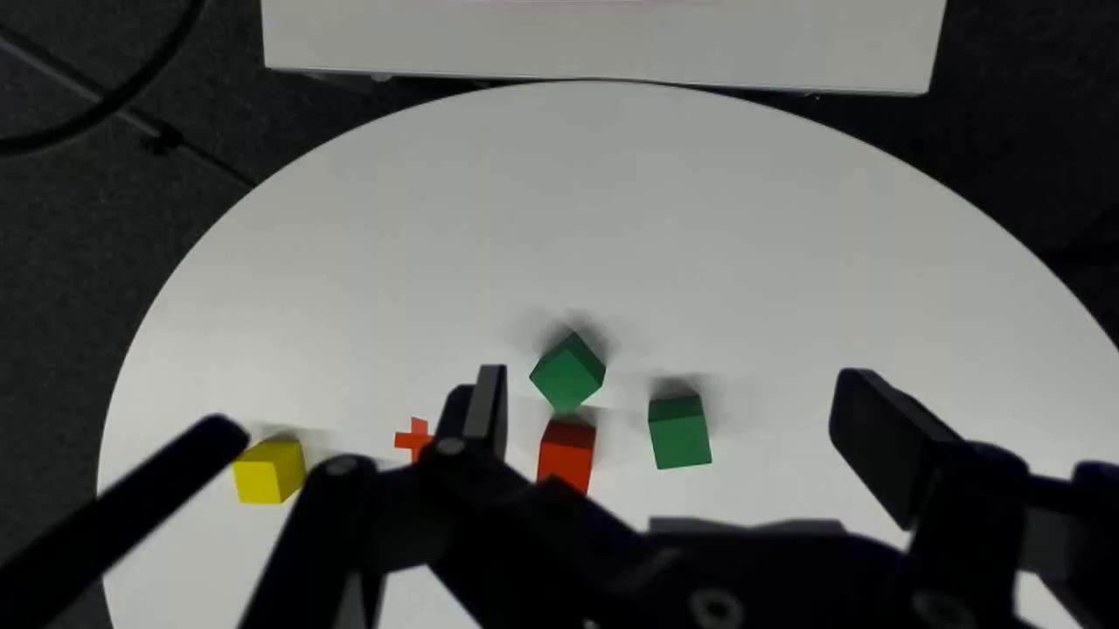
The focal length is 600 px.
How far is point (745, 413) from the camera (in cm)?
57.1
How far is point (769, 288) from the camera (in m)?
0.54
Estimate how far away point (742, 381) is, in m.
0.56
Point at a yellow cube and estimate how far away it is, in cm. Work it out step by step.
Pixel: (269, 470)
Endpoints: (265, 441), (273, 503)
Span in pixels = sqrt((273 - 265)**2 + (503 - 441)**2) = 63 px
Real span ~ 6.7 cm
Distance from the camera = focal length * real span / span in pixels = 600 * 6.7 / 63 = 63.8 cm
